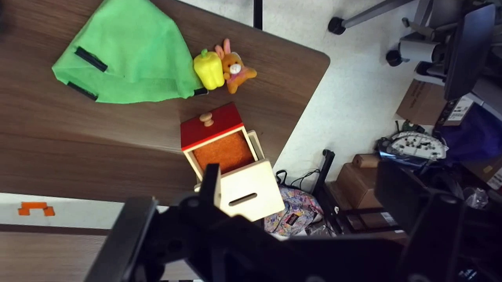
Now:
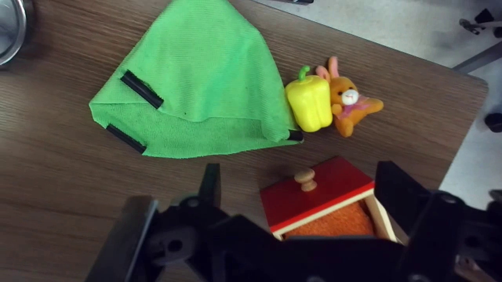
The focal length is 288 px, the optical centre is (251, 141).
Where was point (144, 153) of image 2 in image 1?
[97, 100]
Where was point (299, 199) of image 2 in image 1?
[202, 131]
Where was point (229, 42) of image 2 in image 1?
[151, 29]
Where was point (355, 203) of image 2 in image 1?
[235, 133]
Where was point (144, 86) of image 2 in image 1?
[92, 56]
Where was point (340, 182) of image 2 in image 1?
[225, 123]
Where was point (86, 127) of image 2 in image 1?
[51, 82]
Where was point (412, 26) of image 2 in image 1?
out of view
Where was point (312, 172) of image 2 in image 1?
[210, 115]
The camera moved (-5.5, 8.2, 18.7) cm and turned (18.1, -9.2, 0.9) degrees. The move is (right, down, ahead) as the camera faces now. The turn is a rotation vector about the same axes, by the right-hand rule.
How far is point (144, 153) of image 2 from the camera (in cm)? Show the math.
Same point in image 1: (97, 100)
Lens distortion: small
With the camera's turn undone = (97, 100) rotated by (-18.1, 9.2, -0.9) degrees = (152, 194)
Shift in y = 194 - 153 = 41 px
Pixels from centre = 194 - 141 = 53 px
Depth = (focal length * move down - pixels from centre * move ahead) / shift = (288 * 8.2 - 53 * 18.7) / 41 = (2361.6 - 991.1) / 41 = 1370.5 / 41 = 33.4 cm
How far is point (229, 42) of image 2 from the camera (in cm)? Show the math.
Same point in image 1: (151, 29)
Lens distortion: small
With the camera's turn undone = (151, 29) rotated by (-18.1, 9.2, -0.9) degrees = (205, 129)
Shift in y = 129 - 42 = 87 px
Pixels from centre = 129 - 141 = -12 px
Depth = (focal length * move down - pixels from centre * move ahead) / shift = (288 * 8.2 - (-12) * 18.7) / 87 = (2361.6 - (-224.4)) / 87 = 2586 / 87 = 29.7 cm
